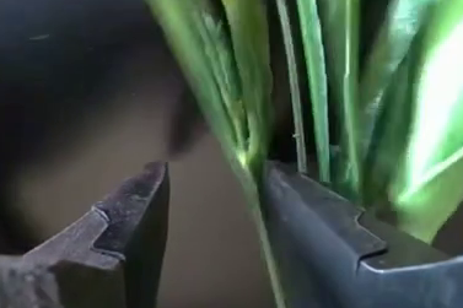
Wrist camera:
I need to line up with the stem at [281, 3]. How far sideways in centimeters? Don't use digits.
Answer:
One centimetre right
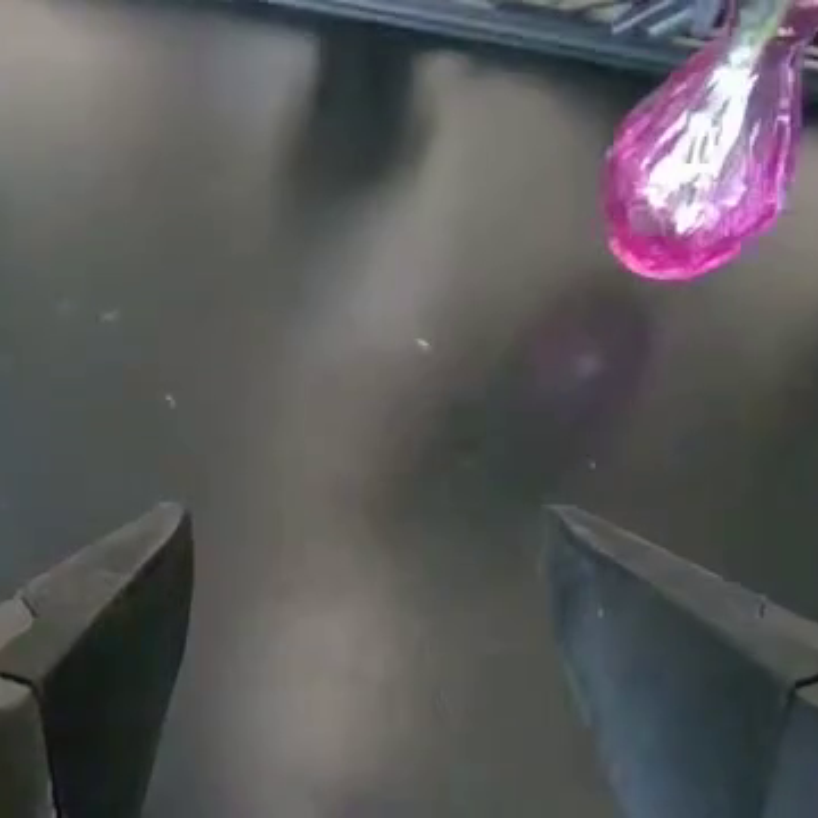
I need to line up with the pink vase at [705, 144]. How far sideways in centimeters? Don't use digits.
Answer:
Eleven centimetres right
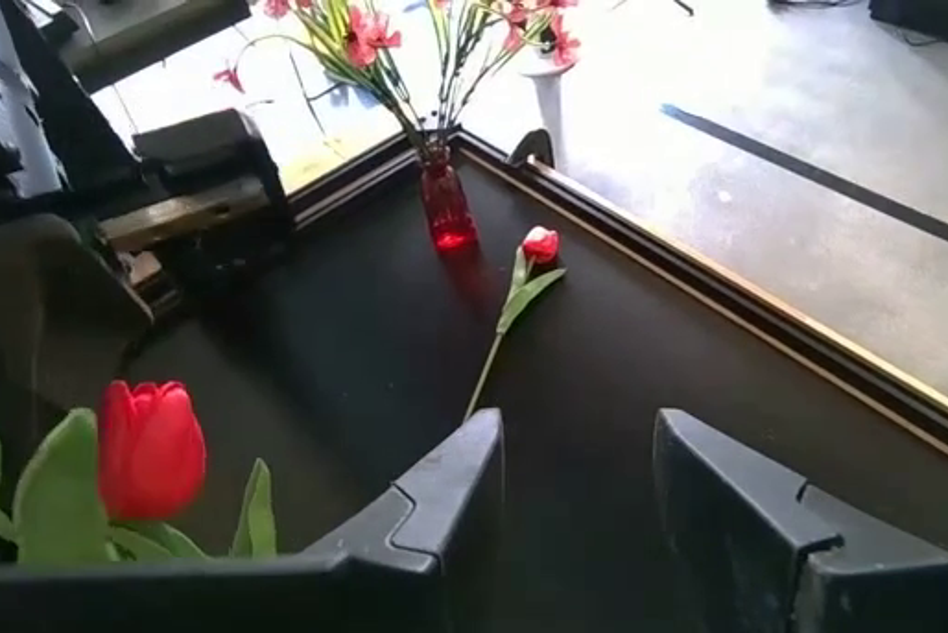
I need to line up with the leaf at [59, 517]. How far sideways in centimeters? Don't use digits.
Answer:
Thirteen centimetres left
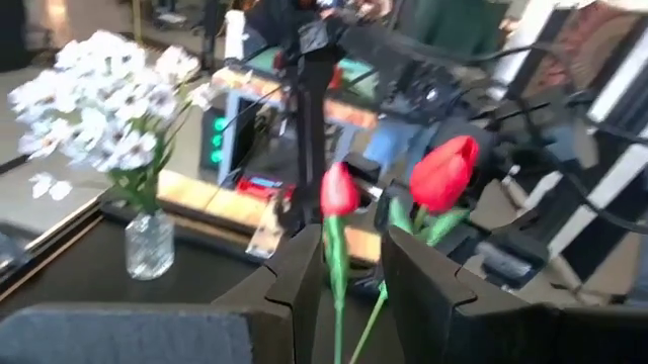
I need to line up with the red tulip at [441, 172]. How far sideways in centimeters? Don't use digits.
Answer:
Eight centimetres right
